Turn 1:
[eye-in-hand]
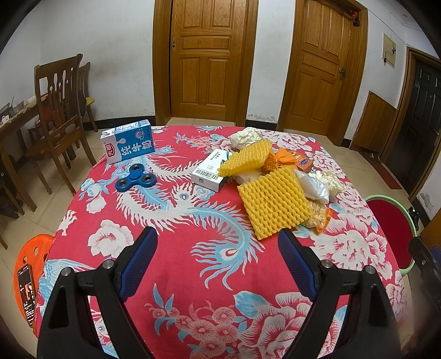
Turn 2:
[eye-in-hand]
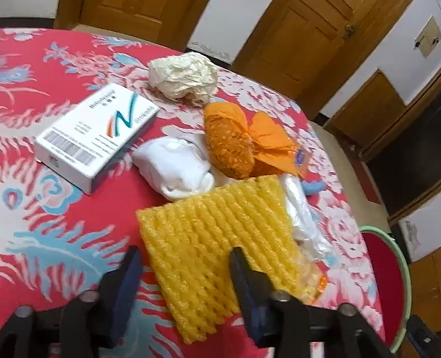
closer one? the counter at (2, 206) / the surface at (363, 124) counter at (2, 206)
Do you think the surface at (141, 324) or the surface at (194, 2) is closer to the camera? surface at (141, 324)
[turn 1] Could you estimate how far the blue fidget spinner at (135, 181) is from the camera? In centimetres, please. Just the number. 25.8
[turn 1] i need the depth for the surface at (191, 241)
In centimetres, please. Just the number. 19.5
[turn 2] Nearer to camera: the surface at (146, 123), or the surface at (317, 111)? surface at (146, 123)
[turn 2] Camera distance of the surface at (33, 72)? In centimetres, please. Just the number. 15.5
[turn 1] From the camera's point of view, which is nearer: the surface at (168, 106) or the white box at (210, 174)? white box at (210, 174)
